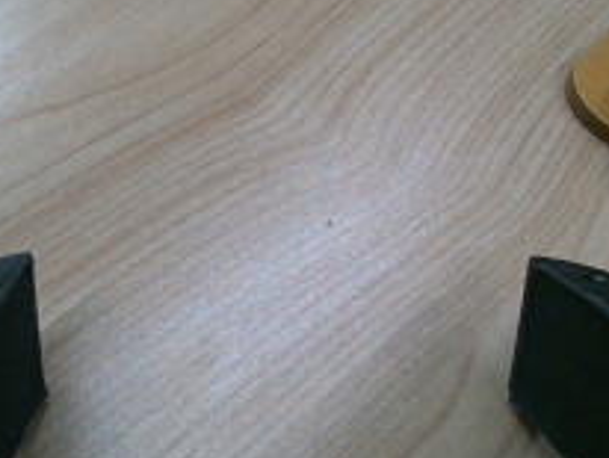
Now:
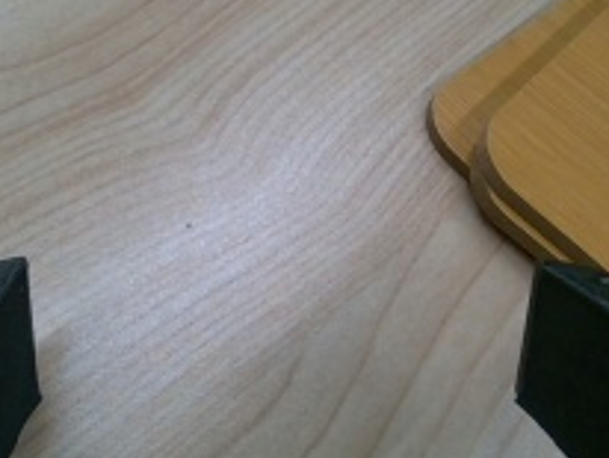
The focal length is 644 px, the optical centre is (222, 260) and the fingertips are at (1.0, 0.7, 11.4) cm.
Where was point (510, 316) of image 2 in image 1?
out of view
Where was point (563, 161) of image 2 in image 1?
out of view
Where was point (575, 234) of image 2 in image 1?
out of view
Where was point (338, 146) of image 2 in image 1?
[476, 130]
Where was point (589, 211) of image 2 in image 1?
out of view
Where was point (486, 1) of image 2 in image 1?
out of view
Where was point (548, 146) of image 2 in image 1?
out of view
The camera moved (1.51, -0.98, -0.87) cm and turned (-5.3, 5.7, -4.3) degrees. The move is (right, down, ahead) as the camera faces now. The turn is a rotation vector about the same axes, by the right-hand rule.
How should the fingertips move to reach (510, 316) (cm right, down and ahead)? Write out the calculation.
Match in image 1: out of view, so can't triangulate
Depth by eye ~ 12.7 cm
Right of the camera = (x - centre x) * depth / focal length = (510 - 222) * 12.7 / 644 = 5.7 cm
Down from the camera = (y - centre y) * depth / focal length = (316 - 260) * 12.7 / 644 = 1.1 cm
Offset = (right, down, depth) - fingertips = (5.7, 1.1, 12.7) - (1.0, 0.7, 11.4) = (4.7, 0.4, 1.3) cm
Would closing now pinch that exact spot? maybe
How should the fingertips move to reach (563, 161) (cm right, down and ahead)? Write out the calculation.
Match in image 1: out of view, so can't triangulate
Depth by eye ~ 13.3 cm
Right of the camera = (x - centre x) * depth / focal length = (563 - 222) * 13.3 / 644 = 7.0 cm
Down from the camera = (y - centre y) * depth / focal length = (161 - 260) * 13.3 / 644 = -2.0 cm
Offset = (right, down, depth) - fingertips = (7.0, -2.0, 13.3) - (1.0, 0.7, 11.4) = (6.0, -2.7, 1.9) cm
Would closing now pinch that exact spot? no
